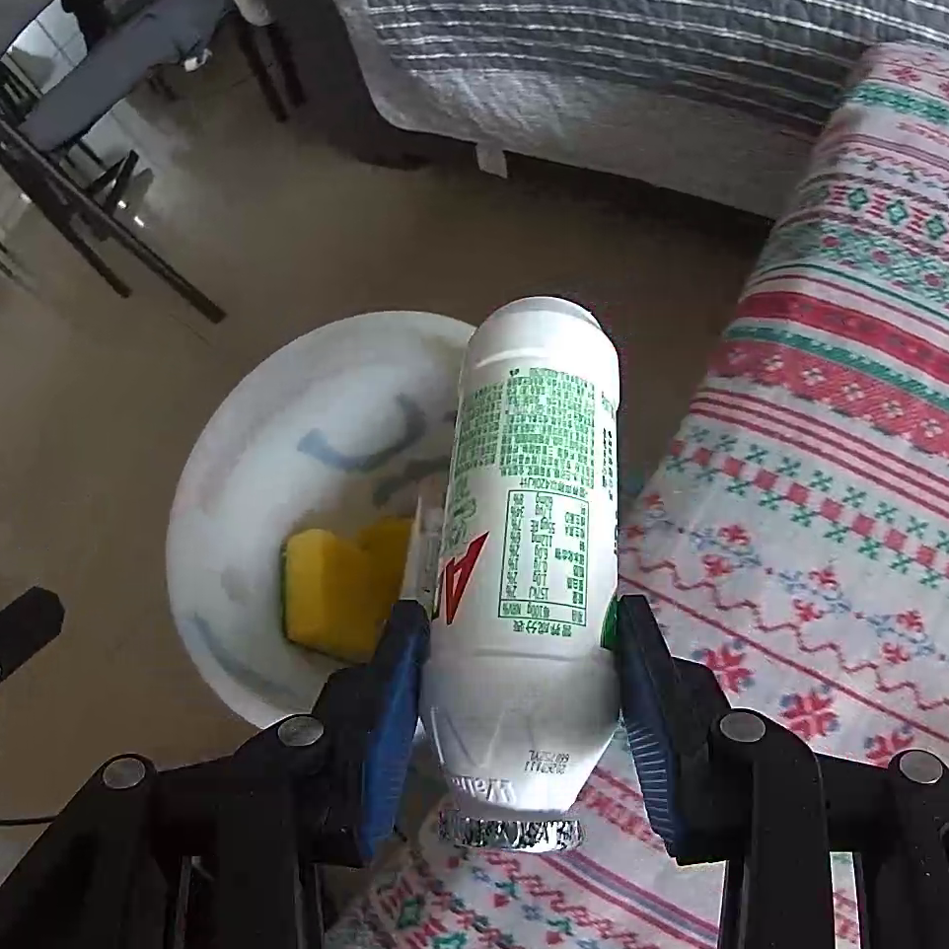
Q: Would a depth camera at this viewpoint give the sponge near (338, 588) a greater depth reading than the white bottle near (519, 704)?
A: Yes.
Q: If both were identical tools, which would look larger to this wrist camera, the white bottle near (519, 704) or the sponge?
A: The white bottle.
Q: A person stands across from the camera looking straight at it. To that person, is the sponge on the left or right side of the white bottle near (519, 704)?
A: Right.
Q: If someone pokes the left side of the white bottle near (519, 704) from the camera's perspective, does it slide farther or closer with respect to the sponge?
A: Farther.
